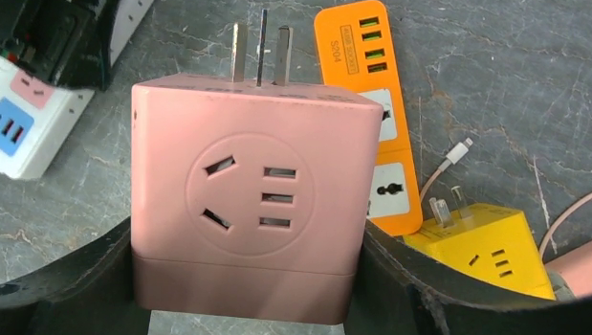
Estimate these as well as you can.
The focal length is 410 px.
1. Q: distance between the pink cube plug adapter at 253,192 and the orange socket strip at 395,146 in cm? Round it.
Going straight from the pink cube plug adapter at 253,192 to the orange socket strip at 395,146 covers 20 cm.
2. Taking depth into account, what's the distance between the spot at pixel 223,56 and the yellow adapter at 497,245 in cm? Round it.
Measured in 3D, the distance from the spot at pixel 223,56 to the yellow adapter at 497,245 is 22 cm.
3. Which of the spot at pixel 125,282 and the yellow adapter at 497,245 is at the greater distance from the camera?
Of the spot at pixel 125,282 and the yellow adapter at 497,245, the one with the larger depth is the yellow adapter at 497,245.
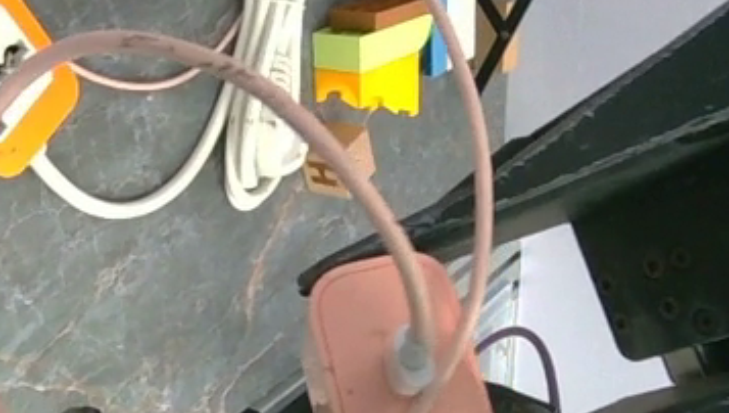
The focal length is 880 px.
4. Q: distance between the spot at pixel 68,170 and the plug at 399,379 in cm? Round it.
Going straight from the spot at pixel 68,170 to the plug at 399,379 covers 26 cm.
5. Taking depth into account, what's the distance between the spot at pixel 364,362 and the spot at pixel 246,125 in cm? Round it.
Measured in 3D, the distance from the spot at pixel 364,362 to the spot at pixel 246,125 is 28 cm.
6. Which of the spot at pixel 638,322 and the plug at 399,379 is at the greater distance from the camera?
Of the spot at pixel 638,322 and the plug at 399,379, the one with the larger depth is the spot at pixel 638,322.
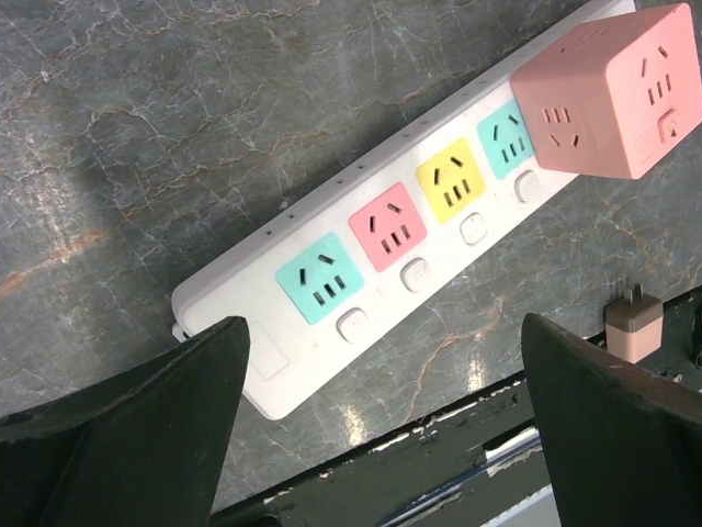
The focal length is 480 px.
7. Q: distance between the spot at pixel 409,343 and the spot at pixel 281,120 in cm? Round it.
Going straight from the spot at pixel 409,343 to the spot at pixel 281,120 covers 15 cm.
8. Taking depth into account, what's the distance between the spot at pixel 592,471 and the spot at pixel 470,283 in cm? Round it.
Measured in 3D, the distance from the spot at pixel 592,471 to the spot at pixel 470,283 is 21 cm.
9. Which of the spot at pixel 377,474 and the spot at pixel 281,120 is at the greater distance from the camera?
Of the spot at pixel 377,474 and the spot at pixel 281,120, the one with the larger depth is the spot at pixel 377,474.
